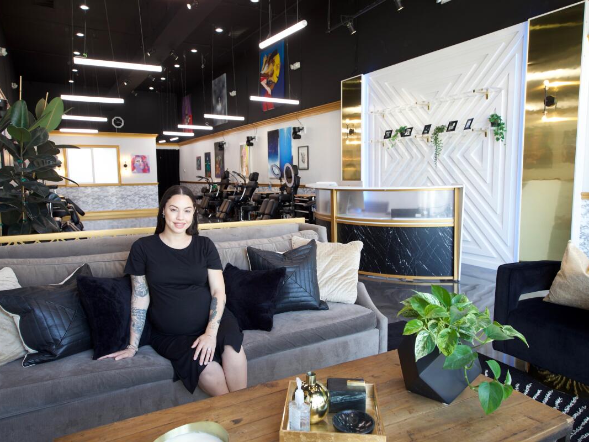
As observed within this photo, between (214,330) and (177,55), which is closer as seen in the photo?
(214,330)

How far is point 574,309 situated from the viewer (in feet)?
7.99

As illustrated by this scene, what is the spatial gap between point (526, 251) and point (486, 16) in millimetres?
3394

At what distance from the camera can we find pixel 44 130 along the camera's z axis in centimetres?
301

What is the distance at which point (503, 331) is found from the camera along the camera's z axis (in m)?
1.30

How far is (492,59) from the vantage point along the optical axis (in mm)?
5656

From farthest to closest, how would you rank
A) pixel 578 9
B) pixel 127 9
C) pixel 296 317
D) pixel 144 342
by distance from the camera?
pixel 127 9 > pixel 578 9 > pixel 296 317 > pixel 144 342

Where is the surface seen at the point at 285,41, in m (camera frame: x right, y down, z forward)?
(-0.24, -4.73, 10.47)

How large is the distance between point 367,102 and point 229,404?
7.43 m

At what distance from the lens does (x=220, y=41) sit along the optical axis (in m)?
11.8

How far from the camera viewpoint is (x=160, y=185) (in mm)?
19932

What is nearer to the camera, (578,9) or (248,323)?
(248,323)

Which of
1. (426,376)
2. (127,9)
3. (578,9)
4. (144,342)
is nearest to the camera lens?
(426,376)

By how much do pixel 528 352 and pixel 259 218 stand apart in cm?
782

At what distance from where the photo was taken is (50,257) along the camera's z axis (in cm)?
243

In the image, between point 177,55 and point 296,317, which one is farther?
point 177,55

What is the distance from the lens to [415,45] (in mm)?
6845

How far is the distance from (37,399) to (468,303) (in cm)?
181

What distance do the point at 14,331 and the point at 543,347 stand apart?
2802 millimetres

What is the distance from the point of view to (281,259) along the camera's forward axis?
2614 mm

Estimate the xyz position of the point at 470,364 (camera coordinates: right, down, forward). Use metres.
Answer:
(0.57, 0.47, 1.30)

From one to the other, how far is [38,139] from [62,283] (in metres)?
1.44

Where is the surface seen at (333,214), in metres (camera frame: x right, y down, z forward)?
(0.55, -0.10, 5.68)
